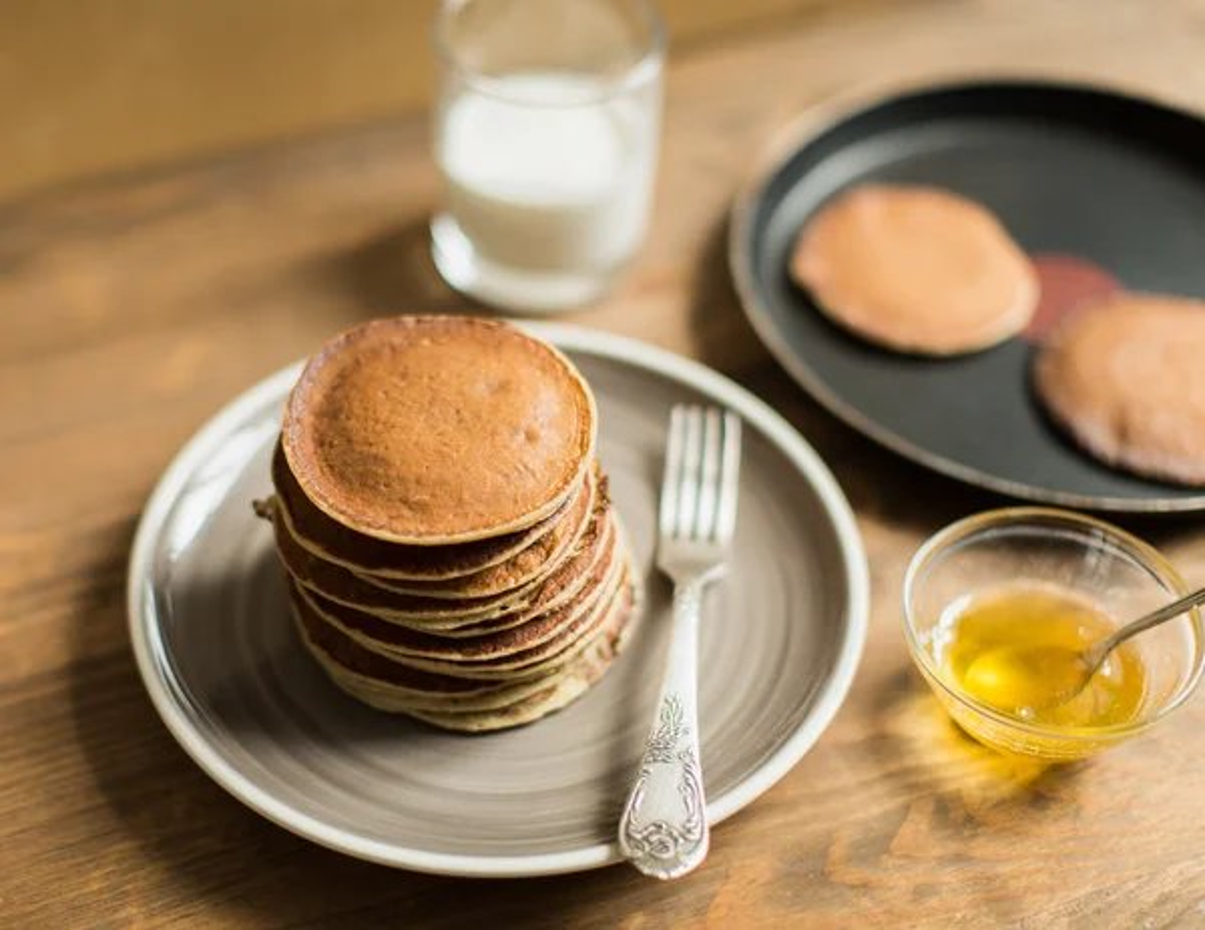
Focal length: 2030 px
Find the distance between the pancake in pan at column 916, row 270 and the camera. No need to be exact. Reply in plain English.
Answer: About 822 millimetres.
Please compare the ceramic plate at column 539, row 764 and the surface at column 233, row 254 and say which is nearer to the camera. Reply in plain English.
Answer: The ceramic plate at column 539, row 764 is the nearer one.
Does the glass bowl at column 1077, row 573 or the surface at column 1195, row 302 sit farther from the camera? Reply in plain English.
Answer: the surface at column 1195, row 302
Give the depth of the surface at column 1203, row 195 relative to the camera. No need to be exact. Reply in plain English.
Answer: The surface at column 1203, row 195 sits about 879 millimetres away.
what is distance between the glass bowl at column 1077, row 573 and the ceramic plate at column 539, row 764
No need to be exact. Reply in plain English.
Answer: Approximately 198 millimetres.
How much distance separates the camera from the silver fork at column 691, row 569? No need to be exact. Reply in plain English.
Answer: Maybe 688 millimetres.
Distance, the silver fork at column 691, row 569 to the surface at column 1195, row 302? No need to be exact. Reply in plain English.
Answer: ~266 millimetres
